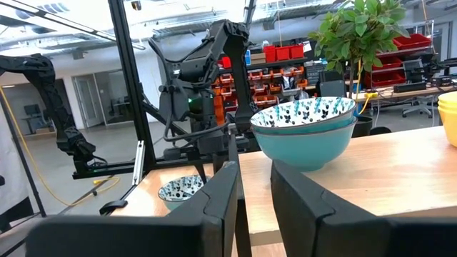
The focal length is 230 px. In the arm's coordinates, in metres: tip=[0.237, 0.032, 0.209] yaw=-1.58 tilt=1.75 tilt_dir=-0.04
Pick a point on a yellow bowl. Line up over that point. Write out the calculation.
Yellow bowl: at (448, 115)
Where the gripper would land: below the picture
Gap right in the picture ≈ 0.243 m
Gap up in the picture ≈ 0.163 m
Picture right, in the arm's axes = (cos(yaw), sin(yaw)) = (cos(-1.58), sin(-1.58)) = (-0.009, -1.000)
Picture up, in the arm's axes = (-sin(yaw), cos(yaw)) = (1.000, -0.009)
Move = gap right × picture right + gap up × picture up = 0.243 × (-0.009, -1.000) + 0.163 × (1.000, -0.009) = (0.161, -0.244) m
Goal = tip + move = (0.237, 0.032) + (0.161, -0.244) = (0.398, -0.212) m
Length of the move = √(0.161² + (-0.244)²) = 0.292 m
Lined up already (within 0.02 m)? 0.292 ≥ 0.02, so no
